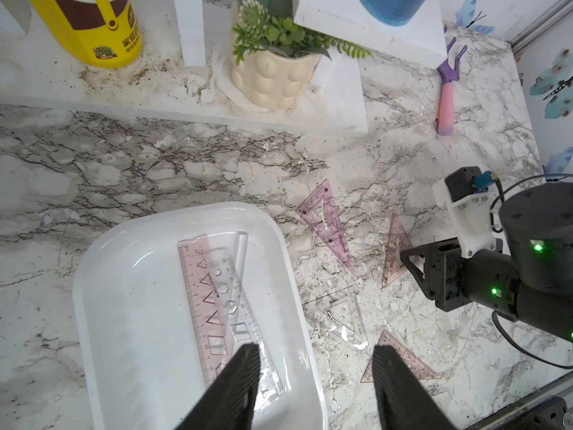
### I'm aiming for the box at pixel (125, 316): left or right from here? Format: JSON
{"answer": "left"}

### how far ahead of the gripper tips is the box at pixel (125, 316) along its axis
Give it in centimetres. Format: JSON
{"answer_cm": 10.4}

